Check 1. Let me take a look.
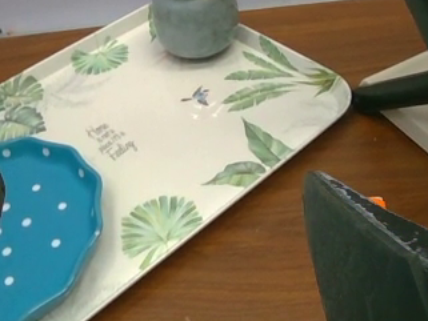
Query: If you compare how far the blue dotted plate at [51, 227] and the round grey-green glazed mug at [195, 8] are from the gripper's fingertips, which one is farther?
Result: The round grey-green glazed mug.
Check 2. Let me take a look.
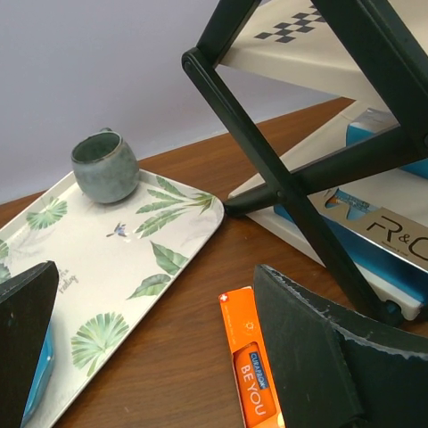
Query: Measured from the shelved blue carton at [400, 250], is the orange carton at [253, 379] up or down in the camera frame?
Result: Down.
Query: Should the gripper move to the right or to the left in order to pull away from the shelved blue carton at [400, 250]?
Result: Left.
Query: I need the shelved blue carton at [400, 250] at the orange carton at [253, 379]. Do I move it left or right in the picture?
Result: Left.
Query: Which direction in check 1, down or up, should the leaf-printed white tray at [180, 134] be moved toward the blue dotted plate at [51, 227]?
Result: Down.
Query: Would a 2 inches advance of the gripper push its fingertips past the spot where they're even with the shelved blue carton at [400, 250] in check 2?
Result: No.
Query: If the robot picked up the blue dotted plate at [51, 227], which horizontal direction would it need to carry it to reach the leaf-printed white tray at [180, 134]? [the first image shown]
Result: Right.
